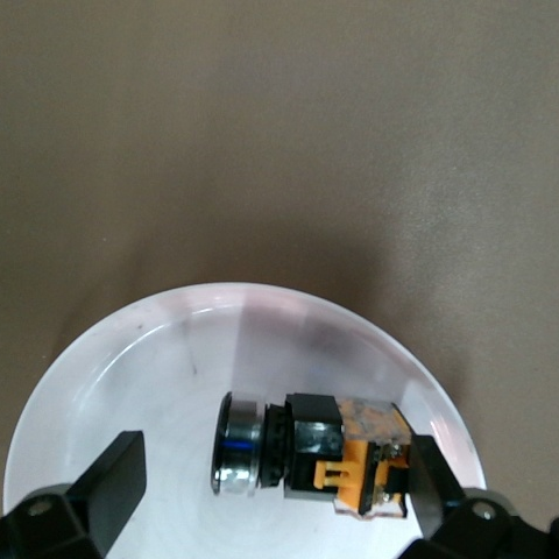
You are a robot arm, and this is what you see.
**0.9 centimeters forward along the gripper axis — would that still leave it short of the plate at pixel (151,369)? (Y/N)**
Y.

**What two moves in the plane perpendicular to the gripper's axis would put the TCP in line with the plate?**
Translate 5.4 centimeters to the left and 2.2 centimeters up.

